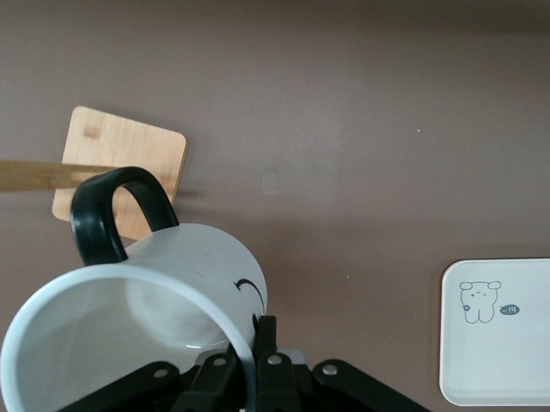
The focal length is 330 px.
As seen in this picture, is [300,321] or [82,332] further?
[300,321]

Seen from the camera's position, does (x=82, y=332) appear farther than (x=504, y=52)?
No

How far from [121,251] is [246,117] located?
0.365 meters

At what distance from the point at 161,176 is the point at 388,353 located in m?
0.414

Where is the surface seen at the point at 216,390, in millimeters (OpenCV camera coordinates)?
(-18, 53, 97)

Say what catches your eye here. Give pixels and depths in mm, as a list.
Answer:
- cup (186,283): 117 mm
- black loop handle (110,210): 123 mm

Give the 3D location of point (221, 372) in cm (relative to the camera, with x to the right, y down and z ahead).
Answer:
(-1.9, 5.5, 11.1)

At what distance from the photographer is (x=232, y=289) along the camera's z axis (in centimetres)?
13.6

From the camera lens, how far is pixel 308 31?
447 mm

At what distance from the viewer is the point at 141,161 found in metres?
0.456

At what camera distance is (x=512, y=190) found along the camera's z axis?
464 millimetres

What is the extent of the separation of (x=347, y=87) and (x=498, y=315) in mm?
392

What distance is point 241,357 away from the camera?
126 mm

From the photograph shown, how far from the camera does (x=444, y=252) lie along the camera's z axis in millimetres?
473

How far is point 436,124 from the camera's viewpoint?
0.457m

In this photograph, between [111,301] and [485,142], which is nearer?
[111,301]

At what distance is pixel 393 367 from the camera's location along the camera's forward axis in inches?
19.28

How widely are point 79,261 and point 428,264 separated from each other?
0.504m
